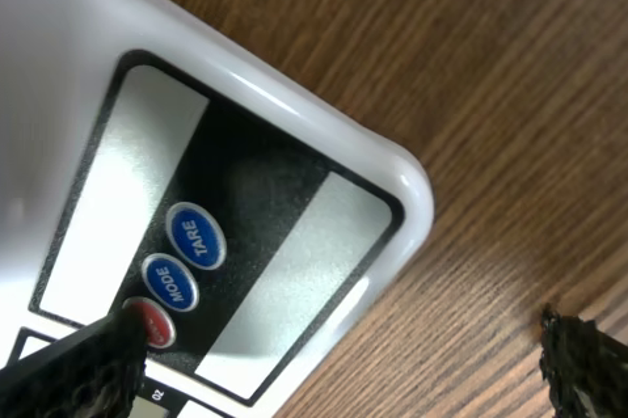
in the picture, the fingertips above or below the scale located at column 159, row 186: below
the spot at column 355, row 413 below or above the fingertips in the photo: below
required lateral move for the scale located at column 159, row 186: left
